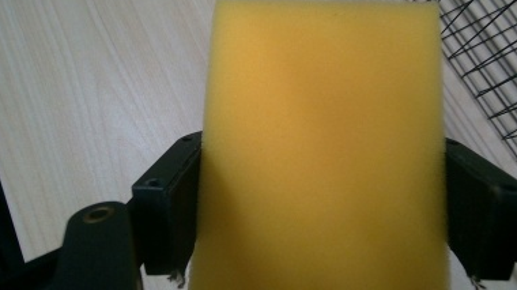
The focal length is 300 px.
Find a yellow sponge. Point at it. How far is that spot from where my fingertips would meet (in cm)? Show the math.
Where the fingertips would meet: pixel (308, 149), depth: about 11.2 cm
Yellow sponge: pixel (323, 218), depth: about 7.9 cm
Forward = object depth - fingertip depth = 7.9 - 11.2 = -3.3 cm
Right of the fingertips: about 0.1 cm
Down from the fingertips: about 1.6 cm
Distance = sqrt(forward^2 + right^2 + down^2) = sqrt((-3.3)^2 + 0.1^2 + 1.6^2) = 3.7 cm
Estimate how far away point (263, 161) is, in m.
0.081
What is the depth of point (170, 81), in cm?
17.4
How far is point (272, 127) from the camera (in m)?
0.082
